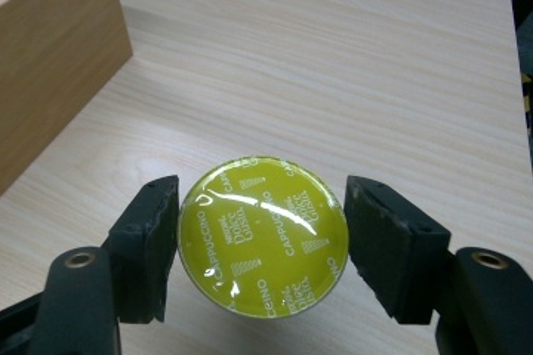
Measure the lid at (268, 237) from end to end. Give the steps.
True size ~ 4.5 cm
Opposite edges: (178, 237), (347, 237)
Apparent size = 347 - 178 = 169 px
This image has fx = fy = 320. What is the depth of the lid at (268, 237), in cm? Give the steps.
Depth = focal length * true size / apparent size = 320 * 4.5 / 169 = 8.5 cm
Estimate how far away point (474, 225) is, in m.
0.170
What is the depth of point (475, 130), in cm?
20.8
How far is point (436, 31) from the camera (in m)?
0.269
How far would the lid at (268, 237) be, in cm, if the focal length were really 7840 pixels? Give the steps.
Depth = focal length * true size / apparent size = 7840 * 4.5 / 169 = 208.8 cm
